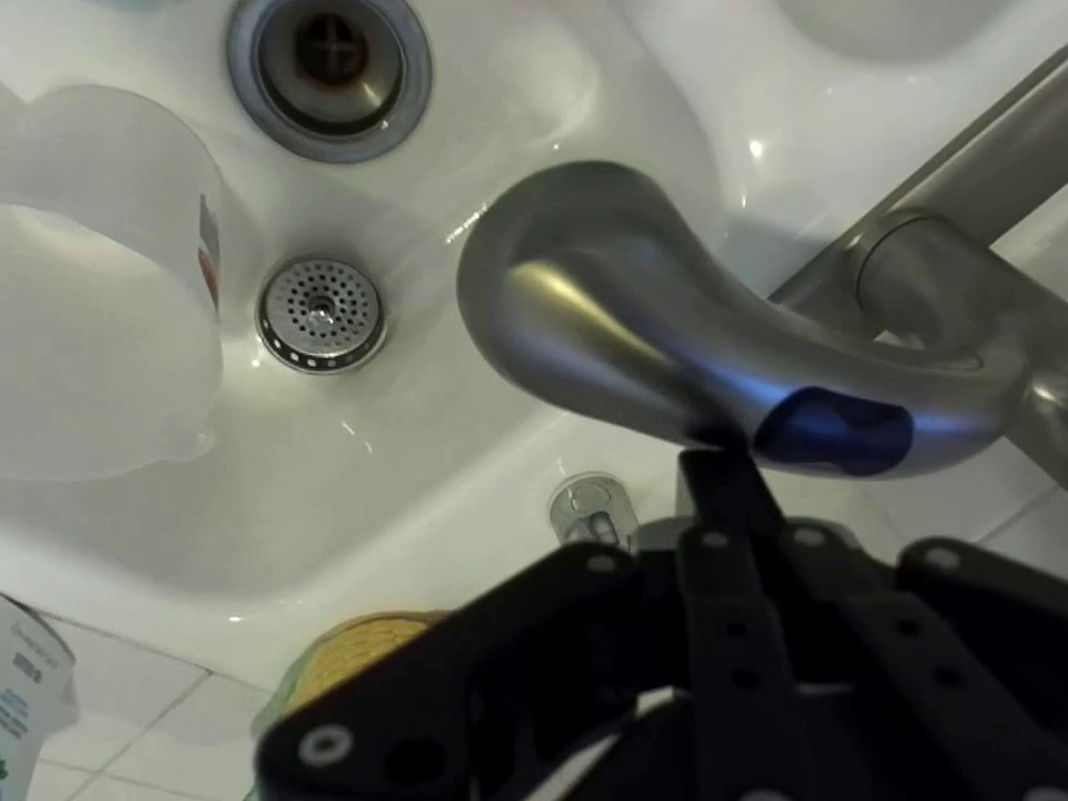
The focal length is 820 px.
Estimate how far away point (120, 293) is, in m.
0.368
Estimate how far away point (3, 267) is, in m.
0.330
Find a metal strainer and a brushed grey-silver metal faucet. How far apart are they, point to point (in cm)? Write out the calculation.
Metal strainer: at (318, 309), depth ≈ 53.8 cm
Brushed grey-silver metal faucet: at (615, 320), depth ≈ 15.8 cm
Gap in the image plane ≈ 18.3 cm
Depth gap = 53.8 - 15.8 = 38.0 cm
Total distance = √(gap in the image plane² + depth gap²) = √(18.3² + 38.0²) = 42.2 cm
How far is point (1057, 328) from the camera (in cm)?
30.3
